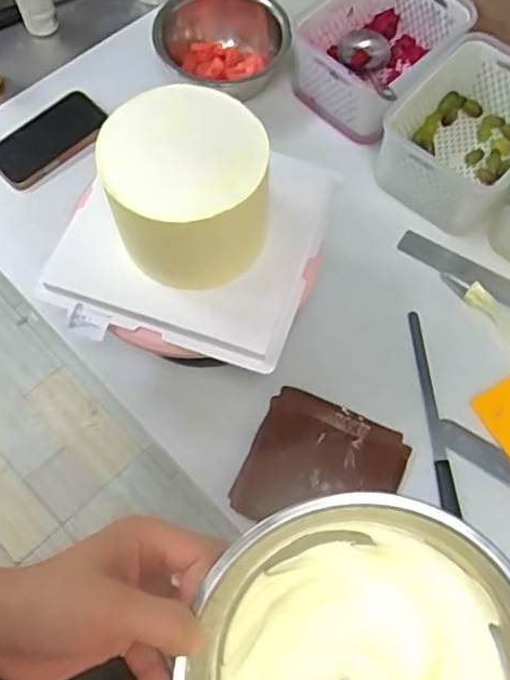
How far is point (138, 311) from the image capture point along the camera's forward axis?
0.565 m

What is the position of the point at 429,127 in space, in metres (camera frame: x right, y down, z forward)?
(0.222, -0.271, 0.800)

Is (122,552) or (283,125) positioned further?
(283,125)

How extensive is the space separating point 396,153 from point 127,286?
36.7 centimetres

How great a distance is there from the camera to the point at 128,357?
693 mm

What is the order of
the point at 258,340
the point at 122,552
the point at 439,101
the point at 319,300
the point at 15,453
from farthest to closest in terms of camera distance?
the point at 15,453 > the point at 439,101 > the point at 319,300 > the point at 258,340 > the point at 122,552

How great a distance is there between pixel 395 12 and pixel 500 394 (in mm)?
528

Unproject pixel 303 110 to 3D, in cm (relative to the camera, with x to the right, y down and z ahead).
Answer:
(6.4, -30.0, 83.2)

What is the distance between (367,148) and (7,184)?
1.490 feet

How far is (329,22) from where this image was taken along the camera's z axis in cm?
78.9

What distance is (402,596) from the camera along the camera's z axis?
368mm

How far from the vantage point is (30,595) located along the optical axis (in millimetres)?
309

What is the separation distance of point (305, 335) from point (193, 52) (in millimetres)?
420

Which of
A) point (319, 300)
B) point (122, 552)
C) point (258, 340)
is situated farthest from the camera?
point (319, 300)

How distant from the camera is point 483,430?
670 millimetres

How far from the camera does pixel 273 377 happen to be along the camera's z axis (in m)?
0.692

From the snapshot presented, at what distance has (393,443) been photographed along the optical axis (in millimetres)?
652

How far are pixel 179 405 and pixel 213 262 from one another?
0.202 metres

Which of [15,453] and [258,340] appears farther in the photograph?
[15,453]

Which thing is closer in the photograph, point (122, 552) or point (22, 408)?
point (122, 552)

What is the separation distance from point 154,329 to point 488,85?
541mm

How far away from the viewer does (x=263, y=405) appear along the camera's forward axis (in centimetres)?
68.7

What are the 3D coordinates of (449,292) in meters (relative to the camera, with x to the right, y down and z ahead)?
(0.227, -0.055, 0.729)
